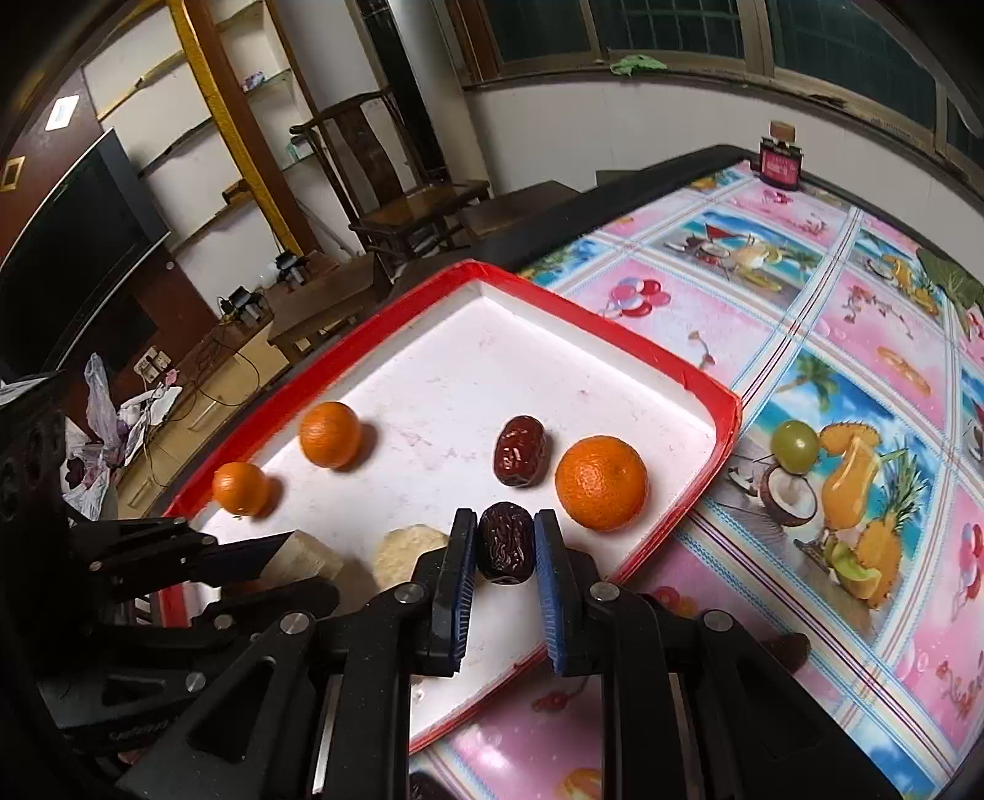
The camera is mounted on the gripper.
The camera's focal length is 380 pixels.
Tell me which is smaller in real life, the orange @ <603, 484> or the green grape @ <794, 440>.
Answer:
green grape
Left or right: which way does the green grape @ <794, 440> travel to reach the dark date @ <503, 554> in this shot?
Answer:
left
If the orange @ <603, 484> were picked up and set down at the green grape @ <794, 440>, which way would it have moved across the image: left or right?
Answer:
right
